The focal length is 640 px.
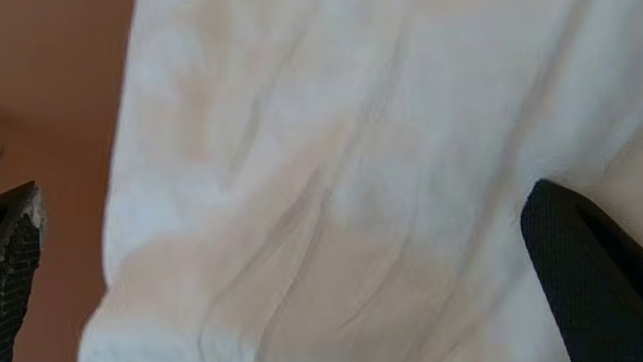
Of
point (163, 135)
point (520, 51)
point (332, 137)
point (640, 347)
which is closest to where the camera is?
point (640, 347)

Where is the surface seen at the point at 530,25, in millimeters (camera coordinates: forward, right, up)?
(131, 38, 29)

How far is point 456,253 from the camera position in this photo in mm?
136

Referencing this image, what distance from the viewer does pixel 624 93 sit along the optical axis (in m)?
0.122

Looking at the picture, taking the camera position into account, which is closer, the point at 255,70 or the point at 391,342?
the point at 391,342

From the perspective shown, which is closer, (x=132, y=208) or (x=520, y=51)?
(x=520, y=51)

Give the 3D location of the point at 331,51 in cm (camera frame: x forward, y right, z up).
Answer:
(16.9, 0.2, 3.3)

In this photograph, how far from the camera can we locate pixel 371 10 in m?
0.162

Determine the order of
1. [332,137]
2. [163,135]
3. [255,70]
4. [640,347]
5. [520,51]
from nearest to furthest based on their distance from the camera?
[640,347] < [520,51] < [332,137] < [255,70] < [163,135]

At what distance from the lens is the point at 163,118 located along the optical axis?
0.244m

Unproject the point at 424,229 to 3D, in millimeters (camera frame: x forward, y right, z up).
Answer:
(139, 21, -10)

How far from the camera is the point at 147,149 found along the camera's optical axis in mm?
250

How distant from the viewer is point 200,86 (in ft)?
0.740

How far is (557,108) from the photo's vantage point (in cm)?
12.7

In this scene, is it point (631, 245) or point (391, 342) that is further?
point (391, 342)

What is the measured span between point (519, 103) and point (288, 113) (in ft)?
0.219

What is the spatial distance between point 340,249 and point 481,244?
1.31 inches

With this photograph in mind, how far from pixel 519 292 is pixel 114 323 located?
0.539ft

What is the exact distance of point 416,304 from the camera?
14.0 centimetres

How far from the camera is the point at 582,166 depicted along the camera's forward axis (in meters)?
0.126

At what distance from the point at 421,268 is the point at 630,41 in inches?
2.19

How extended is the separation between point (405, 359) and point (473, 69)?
63 mm

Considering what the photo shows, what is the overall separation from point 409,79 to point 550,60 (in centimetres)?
3.0
